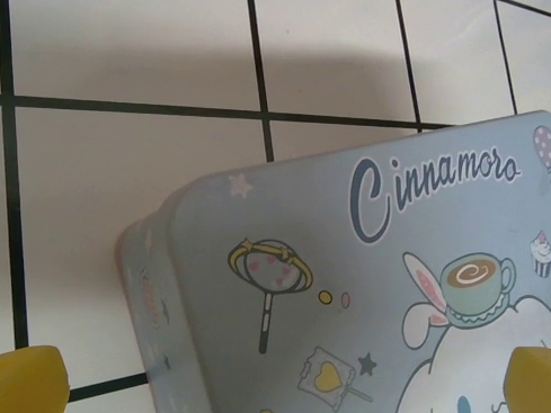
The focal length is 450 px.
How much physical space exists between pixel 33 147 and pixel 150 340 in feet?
0.252

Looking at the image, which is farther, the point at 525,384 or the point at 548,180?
the point at 548,180

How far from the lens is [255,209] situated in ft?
0.343

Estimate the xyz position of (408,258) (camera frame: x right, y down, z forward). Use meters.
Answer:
(0.038, 0.015, 0.126)

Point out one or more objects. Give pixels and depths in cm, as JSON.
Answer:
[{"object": "box", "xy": [372, 305], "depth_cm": 11.7}]

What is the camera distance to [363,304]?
0.380 feet

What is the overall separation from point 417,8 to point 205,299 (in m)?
0.243

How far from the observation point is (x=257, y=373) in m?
0.099

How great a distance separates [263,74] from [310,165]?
0.336 ft

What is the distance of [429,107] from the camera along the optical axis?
25.8 cm

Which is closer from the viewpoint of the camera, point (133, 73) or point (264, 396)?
point (264, 396)

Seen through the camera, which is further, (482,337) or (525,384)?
(482,337)

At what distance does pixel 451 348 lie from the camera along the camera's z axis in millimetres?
130

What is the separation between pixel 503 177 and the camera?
15.5 cm

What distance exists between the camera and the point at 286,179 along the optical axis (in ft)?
0.363

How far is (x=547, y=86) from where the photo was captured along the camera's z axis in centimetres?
33.0

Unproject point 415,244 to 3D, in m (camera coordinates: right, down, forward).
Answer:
(0.040, 0.011, 0.128)

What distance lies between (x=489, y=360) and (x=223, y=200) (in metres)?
0.100
